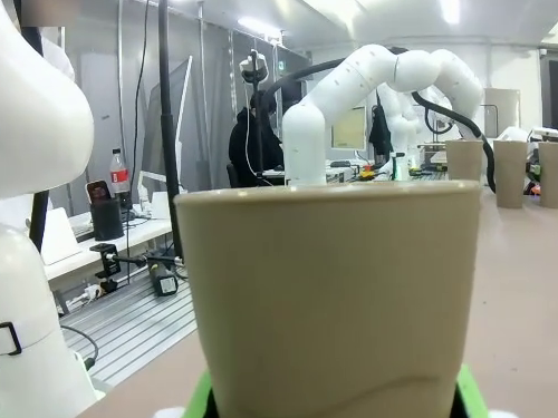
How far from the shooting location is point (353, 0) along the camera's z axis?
391.3 centimetres

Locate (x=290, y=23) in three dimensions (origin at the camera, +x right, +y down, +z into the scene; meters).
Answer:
(0.117, -2.377, 4.753)

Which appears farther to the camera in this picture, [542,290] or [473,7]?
[473,7]

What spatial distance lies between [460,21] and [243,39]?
279.1 cm

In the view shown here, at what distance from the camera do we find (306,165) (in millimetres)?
989

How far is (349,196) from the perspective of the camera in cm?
6.4

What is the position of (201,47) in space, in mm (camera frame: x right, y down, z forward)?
(-898, -1852, 4269)

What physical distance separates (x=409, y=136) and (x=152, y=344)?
218.6 cm

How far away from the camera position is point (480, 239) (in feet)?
2.04

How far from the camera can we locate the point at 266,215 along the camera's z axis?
6.7 cm

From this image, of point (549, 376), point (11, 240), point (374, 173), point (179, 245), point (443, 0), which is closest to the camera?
point (549, 376)

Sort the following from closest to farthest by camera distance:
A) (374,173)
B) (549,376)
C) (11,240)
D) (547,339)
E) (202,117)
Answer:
1. (549,376)
2. (547,339)
3. (11,240)
4. (374,173)
5. (202,117)

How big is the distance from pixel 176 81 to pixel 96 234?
49.8 centimetres

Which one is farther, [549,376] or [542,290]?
[542,290]

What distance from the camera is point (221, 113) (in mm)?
4822

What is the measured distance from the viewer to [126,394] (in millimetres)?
281

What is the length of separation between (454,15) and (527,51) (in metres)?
1.64

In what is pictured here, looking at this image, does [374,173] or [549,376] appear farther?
[374,173]

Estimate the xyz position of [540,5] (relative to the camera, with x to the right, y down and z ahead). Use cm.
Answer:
(266.6, -223.6, 316.9)

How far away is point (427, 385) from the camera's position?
7.5cm

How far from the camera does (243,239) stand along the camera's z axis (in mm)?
70

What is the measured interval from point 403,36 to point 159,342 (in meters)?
5.68

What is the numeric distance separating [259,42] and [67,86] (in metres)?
5.45
